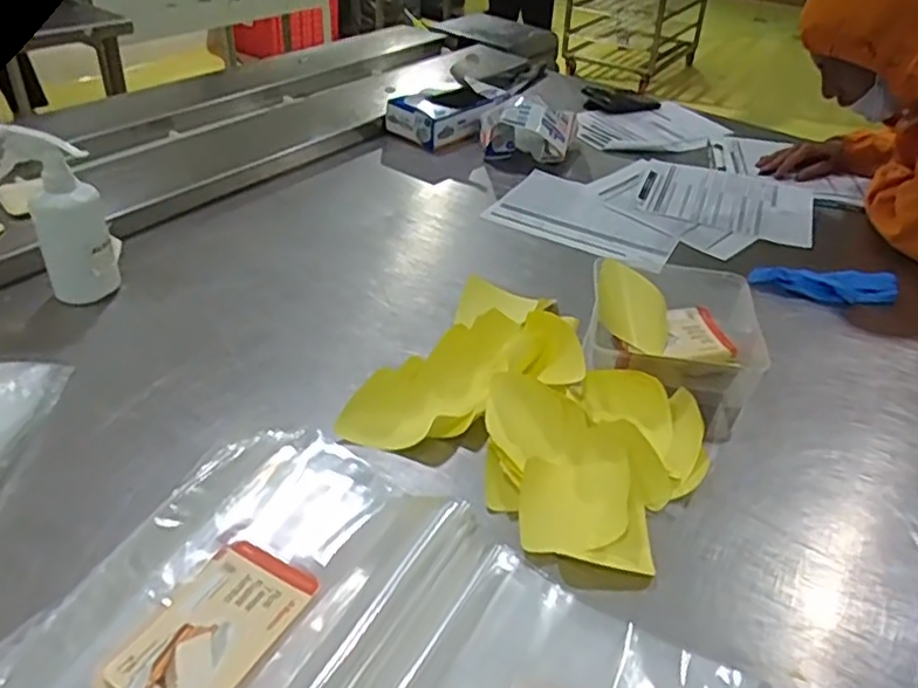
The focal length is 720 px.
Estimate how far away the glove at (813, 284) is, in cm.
102.1
